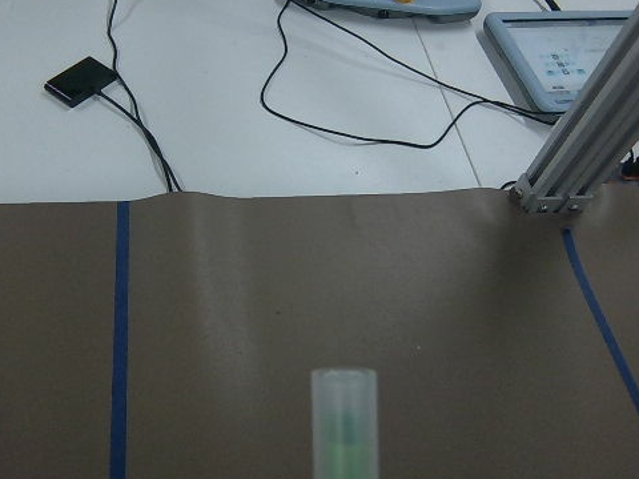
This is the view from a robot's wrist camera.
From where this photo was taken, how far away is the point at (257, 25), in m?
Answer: 0.857
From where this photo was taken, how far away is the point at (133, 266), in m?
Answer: 0.491
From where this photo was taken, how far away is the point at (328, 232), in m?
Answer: 0.543
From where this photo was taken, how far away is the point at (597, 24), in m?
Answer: 0.947
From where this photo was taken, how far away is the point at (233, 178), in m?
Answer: 0.696
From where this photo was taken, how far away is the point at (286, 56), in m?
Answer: 0.831
